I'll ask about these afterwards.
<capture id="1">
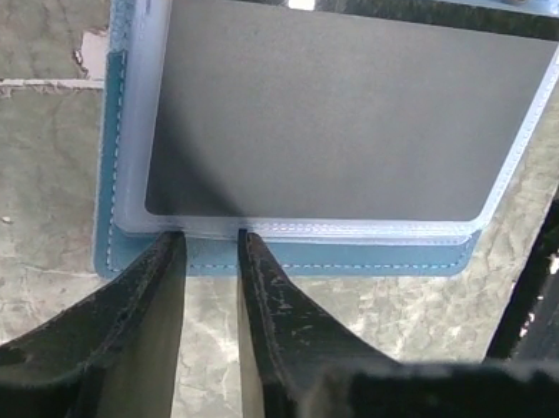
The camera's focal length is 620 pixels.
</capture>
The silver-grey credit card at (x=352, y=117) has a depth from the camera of 5.2 inches.
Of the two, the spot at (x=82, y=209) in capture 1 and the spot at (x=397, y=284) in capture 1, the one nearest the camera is the spot at (x=82, y=209) in capture 1.
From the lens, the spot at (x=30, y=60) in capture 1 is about 4.6 inches away.
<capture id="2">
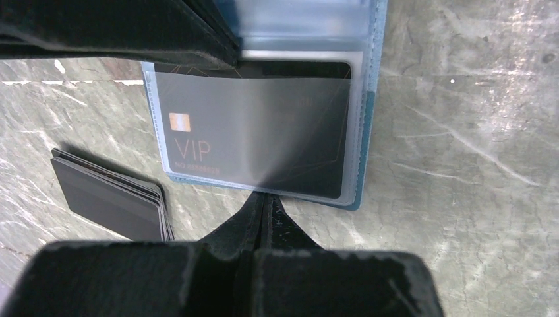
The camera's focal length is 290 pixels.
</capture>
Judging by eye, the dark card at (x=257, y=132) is 4.7 inches from the camera.
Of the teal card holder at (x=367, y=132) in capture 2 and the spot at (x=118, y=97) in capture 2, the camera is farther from the spot at (x=118, y=97) in capture 2.
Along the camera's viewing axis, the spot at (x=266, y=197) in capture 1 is 5.5 inches out.
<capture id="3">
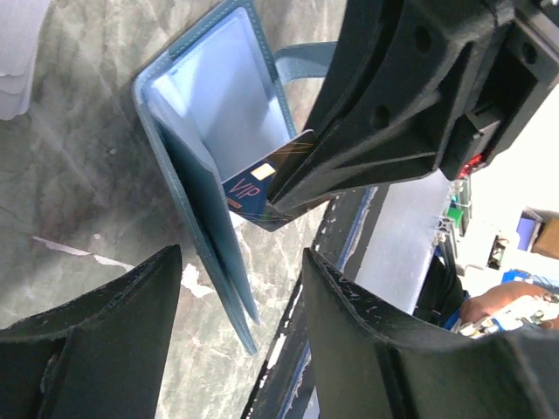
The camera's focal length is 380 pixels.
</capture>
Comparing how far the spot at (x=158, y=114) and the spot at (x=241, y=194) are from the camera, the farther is the spot at (x=241, y=194).
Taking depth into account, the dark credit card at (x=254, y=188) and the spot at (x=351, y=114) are 2.3 inches apart.
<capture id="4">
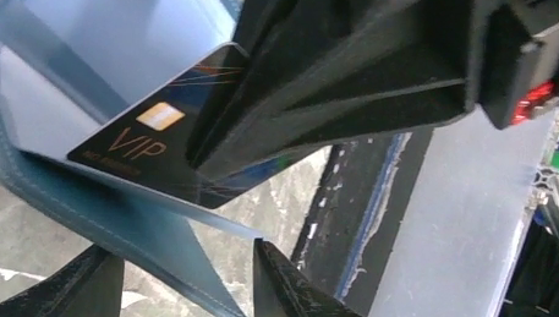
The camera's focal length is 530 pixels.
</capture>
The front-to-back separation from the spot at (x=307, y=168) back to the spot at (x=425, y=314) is 8.2 inches.
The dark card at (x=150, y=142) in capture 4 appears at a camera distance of 5.6 inches.
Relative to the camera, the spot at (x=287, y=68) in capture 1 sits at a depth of 4.8 inches.
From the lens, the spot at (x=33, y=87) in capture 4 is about 6.2 inches away.
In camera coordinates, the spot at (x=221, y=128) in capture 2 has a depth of 4.9 inches.
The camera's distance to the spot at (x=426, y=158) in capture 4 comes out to 17.1 inches.
